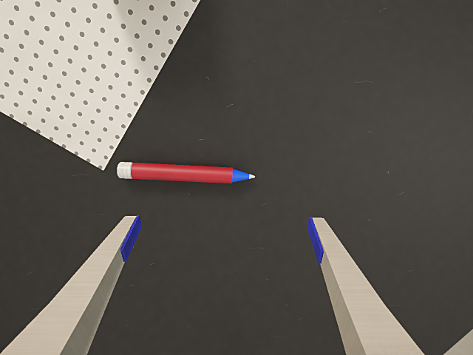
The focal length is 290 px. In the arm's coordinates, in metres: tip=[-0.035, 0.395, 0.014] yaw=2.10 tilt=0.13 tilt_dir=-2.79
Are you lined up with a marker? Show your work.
Marker: pixel (180, 173)
Going straight down, the gripper lands at: (226, 162)
Offset right in the image ≈ -0.038 m
Offset up in the image ≈ -0.004 m
Image right, in the arm's axes = (cos(yaw), sin(yaw)) = (cos(2.10), sin(2.10)) = (-0.505, 0.863)
Image up, in the arm's axes = (-sin(yaw), cos(yaw)) = (-0.863, -0.505)
Move = offset right · image right + offset up · image up = -0.038 · (-0.505, 0.863) + (-0.004) · (-0.863, -0.505) = (0.023, -0.031) m
New position = tip + move = (-0.035, 0.395) + (0.023, -0.031) = (-0.012, 0.364) m
Distance to move = √(0.023² + (-0.031)²) = 0.039 m
Lined up (within 0.02 m)? 0.039 ≥ 0.02, so no
